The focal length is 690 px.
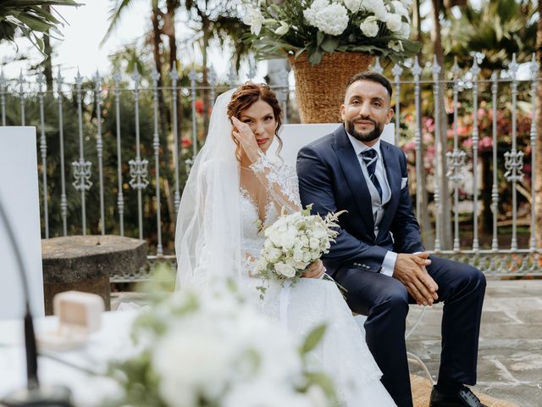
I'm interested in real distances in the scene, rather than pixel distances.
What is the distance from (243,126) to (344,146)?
0.51 meters

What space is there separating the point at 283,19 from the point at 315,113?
59cm

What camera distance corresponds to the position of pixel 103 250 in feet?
14.1

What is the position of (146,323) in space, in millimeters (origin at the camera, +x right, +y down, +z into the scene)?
(-165, 158, 907)

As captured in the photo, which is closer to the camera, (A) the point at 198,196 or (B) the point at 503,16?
(A) the point at 198,196

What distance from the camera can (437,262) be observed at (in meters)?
3.16

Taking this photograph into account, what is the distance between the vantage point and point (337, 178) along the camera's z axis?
10.6 feet

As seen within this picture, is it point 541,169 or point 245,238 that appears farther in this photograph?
point 541,169

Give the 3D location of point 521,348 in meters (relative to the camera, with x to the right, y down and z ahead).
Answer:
(1.59, 0.92, 4.38)

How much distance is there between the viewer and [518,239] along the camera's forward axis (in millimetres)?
13016

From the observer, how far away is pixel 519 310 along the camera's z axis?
217 inches

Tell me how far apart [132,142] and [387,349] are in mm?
6355

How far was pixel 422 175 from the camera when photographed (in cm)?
896

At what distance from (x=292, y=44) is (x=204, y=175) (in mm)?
1274

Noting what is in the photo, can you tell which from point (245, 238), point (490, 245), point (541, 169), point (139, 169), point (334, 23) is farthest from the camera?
point (490, 245)

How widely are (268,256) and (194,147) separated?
3.72 m

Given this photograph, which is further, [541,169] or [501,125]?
[501,125]

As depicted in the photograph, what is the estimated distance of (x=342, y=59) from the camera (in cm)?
393

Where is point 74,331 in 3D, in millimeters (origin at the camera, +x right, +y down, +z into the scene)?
(-382, 250, 1341)

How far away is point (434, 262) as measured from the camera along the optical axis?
10.4 ft

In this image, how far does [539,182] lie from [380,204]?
17.2ft

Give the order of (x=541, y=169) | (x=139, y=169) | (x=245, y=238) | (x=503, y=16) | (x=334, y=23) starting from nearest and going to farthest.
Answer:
(x=245, y=238), (x=334, y=23), (x=139, y=169), (x=541, y=169), (x=503, y=16)

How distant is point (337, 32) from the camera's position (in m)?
3.83
